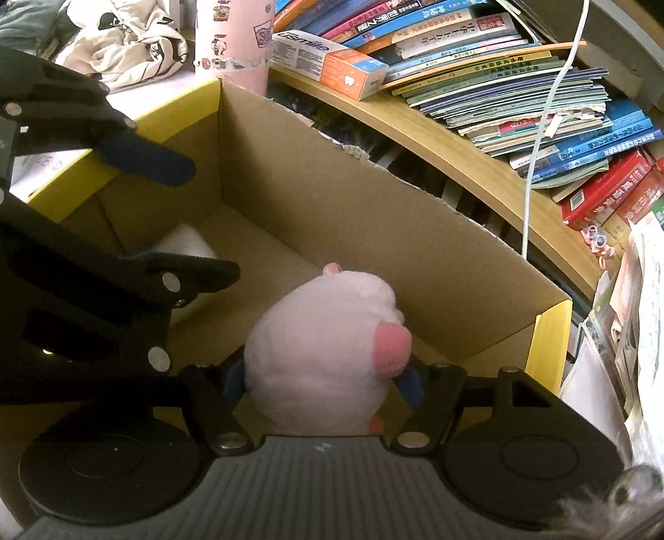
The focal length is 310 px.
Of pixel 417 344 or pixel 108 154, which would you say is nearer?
pixel 108 154

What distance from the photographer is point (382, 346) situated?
101 millimetres

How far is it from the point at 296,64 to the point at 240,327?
1.020 ft

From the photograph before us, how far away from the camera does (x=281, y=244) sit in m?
0.241

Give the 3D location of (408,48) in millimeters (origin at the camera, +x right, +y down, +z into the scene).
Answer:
(101, -263, 277)

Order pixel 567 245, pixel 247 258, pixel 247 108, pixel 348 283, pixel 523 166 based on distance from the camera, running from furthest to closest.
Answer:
pixel 523 166
pixel 567 245
pixel 247 258
pixel 247 108
pixel 348 283

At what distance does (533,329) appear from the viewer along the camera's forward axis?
0.137m

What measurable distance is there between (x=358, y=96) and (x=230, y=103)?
0.194 meters

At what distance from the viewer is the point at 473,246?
0.456 feet

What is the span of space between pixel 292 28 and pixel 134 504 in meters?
0.475

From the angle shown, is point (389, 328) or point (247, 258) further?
point (247, 258)

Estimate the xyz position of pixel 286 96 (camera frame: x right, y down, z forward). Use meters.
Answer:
(-0.049, -0.258, 0.392)

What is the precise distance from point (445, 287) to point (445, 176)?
1.095ft

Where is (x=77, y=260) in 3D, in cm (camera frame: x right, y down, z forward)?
(-6.1, -0.4, 6.0)

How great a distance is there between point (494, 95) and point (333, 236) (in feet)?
0.827

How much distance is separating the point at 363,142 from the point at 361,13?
20.0 centimetres

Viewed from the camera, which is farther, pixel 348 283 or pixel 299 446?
pixel 348 283

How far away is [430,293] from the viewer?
178 mm

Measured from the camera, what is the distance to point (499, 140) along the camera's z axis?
28.7 cm

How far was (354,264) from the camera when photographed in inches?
8.03

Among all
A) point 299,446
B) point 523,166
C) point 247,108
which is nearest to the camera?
point 299,446

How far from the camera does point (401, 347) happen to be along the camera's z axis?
101 millimetres

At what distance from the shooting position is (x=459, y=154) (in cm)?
29.6
